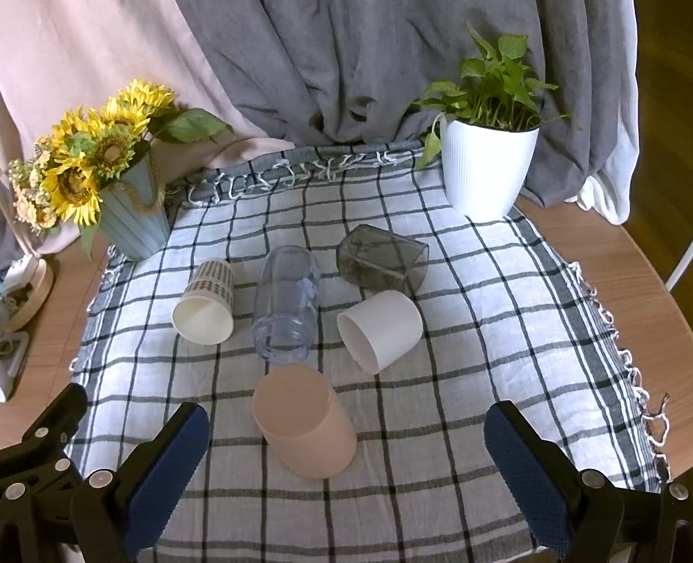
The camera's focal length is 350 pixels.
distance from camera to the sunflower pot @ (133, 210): 446 millimetres
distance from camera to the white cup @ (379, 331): 310 millimetres
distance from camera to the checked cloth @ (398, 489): 264 millimetres
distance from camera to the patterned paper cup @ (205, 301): 352 millimetres
